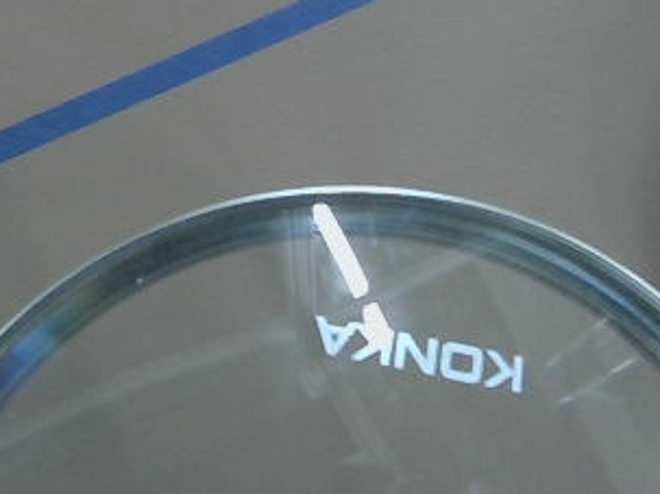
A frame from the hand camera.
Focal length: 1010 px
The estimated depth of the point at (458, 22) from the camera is 12.8 inches.
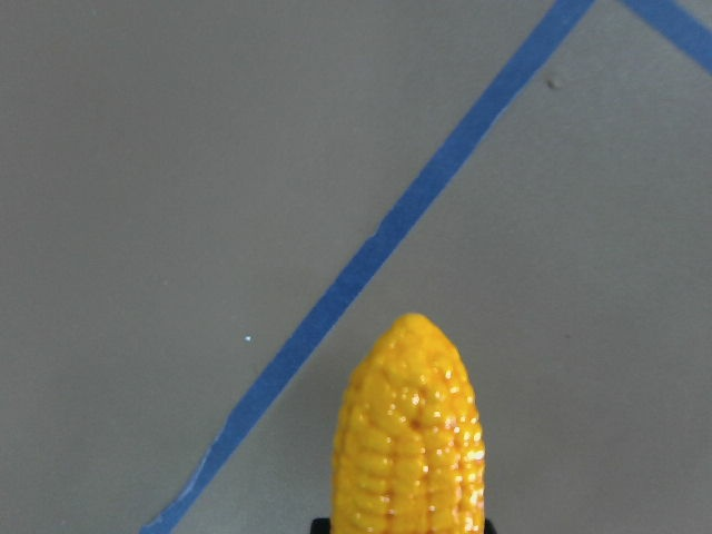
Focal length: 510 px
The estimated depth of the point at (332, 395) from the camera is 8.0 inches.
